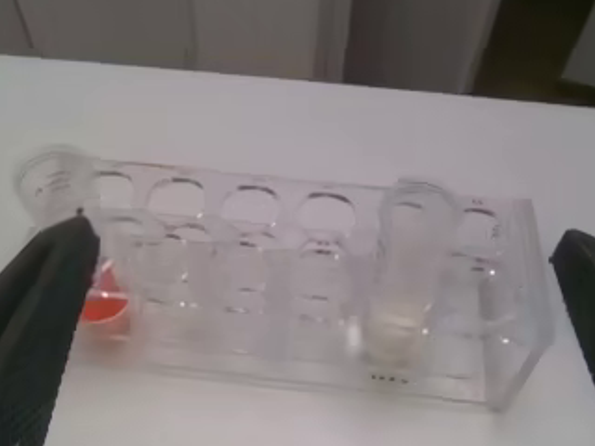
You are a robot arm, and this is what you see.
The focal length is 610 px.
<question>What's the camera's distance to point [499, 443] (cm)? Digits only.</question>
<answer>29.2</answer>
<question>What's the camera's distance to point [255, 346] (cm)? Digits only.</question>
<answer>30.5</answer>
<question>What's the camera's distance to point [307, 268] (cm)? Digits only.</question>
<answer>27.9</answer>
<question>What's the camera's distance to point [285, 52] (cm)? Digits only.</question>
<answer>109.3</answer>
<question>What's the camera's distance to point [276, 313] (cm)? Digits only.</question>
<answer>27.0</answer>
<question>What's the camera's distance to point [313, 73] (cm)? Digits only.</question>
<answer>105.9</answer>
